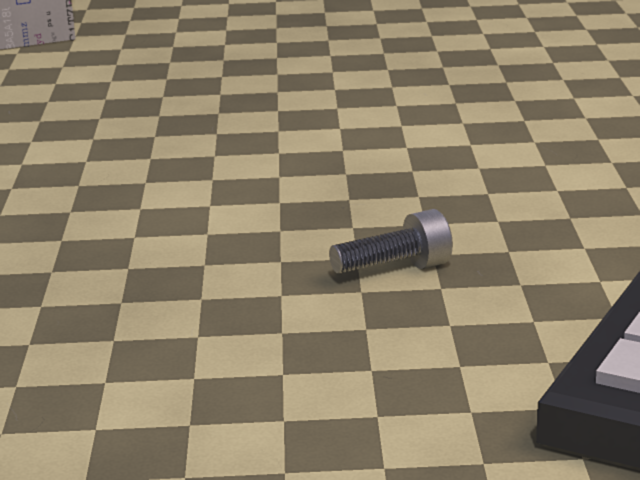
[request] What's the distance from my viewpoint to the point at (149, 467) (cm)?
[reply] roughly 31.5 cm
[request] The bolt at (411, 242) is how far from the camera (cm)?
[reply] roughly 39.4 cm
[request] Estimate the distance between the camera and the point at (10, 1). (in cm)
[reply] roughly 59.6 cm
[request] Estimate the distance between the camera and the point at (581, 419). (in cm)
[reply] roughly 30.8 cm
